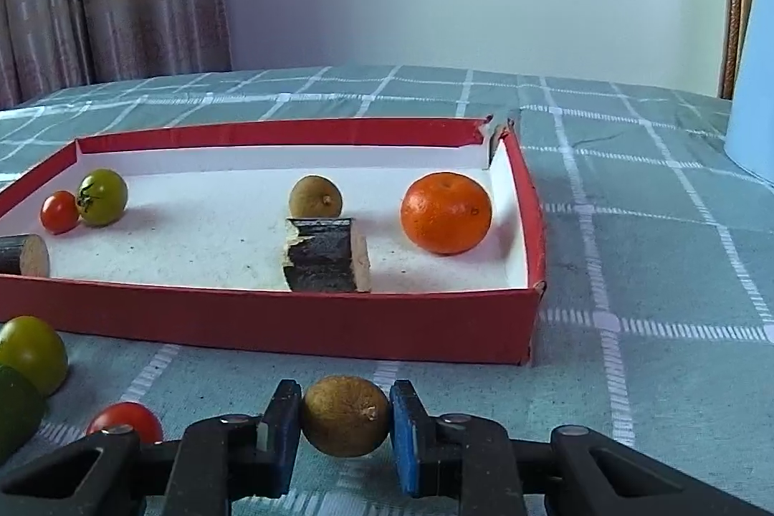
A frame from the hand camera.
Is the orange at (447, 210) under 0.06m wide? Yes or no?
Yes.
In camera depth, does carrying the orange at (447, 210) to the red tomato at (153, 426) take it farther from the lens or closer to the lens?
Closer.
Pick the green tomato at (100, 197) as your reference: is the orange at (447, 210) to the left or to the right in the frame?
Right.
